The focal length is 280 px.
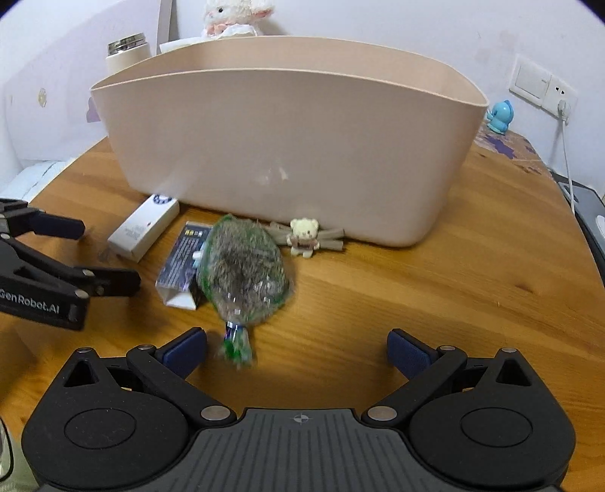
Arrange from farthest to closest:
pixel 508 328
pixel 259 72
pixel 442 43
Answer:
pixel 442 43, pixel 508 328, pixel 259 72

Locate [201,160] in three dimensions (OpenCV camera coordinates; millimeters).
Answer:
(-64, -69, 168)

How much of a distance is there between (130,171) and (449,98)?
238 millimetres

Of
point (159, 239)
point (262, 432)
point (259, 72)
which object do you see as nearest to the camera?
point (262, 432)

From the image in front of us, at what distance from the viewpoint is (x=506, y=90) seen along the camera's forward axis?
38.0cm

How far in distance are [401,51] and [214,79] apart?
8.87 inches

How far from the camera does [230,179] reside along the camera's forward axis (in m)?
0.177

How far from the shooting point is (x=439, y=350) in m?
0.090

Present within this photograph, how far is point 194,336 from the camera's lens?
0.115 metres

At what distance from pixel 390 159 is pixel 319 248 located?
85mm

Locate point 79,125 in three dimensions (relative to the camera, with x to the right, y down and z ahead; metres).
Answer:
(-0.779, -0.495, 0.673)

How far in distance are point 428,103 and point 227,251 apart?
13.1cm

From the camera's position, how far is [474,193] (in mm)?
256

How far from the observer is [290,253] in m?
0.193

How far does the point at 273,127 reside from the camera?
0.135 metres

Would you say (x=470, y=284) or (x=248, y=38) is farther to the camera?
(x=248, y=38)

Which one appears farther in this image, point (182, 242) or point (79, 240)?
point (79, 240)

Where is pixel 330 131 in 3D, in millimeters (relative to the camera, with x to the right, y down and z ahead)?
(15, -67, 129)

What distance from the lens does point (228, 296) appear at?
0.150 meters

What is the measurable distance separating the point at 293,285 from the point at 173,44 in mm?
512

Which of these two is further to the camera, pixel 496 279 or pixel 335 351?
pixel 496 279

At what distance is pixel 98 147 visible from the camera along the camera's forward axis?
0.328m
